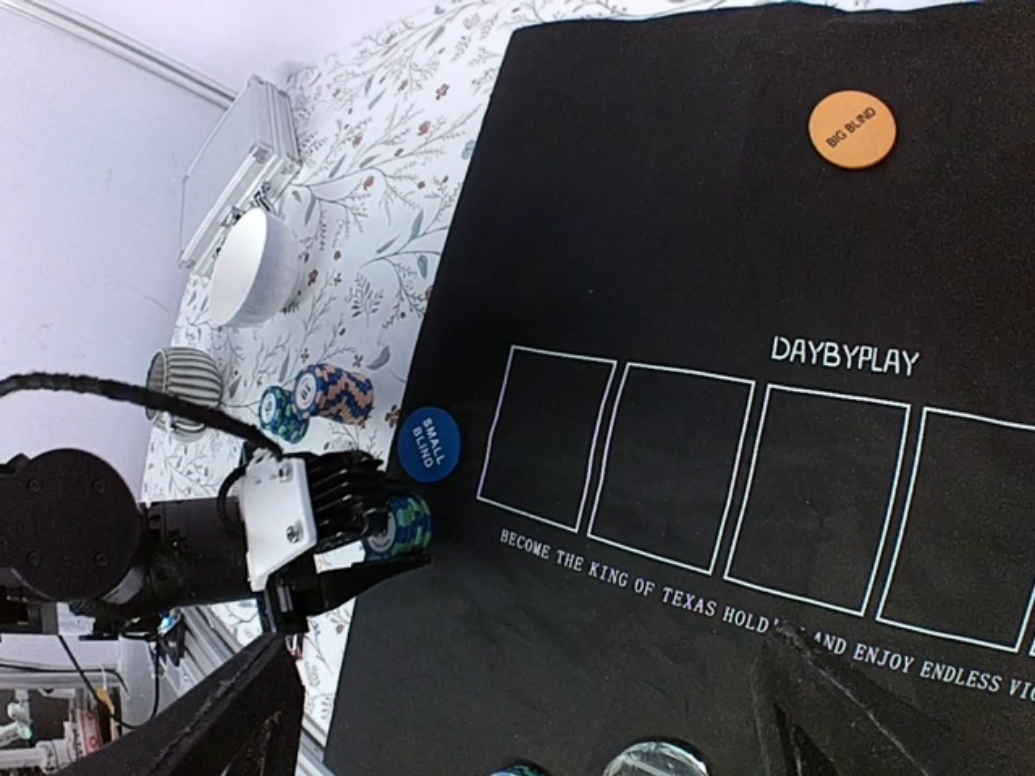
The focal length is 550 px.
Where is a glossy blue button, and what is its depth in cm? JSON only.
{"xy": [429, 435], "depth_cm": 35.1}
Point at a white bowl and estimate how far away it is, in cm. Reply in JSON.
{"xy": [256, 275], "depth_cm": 43.9}
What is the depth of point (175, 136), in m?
0.711
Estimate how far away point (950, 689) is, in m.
0.161
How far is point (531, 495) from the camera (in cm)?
30.9
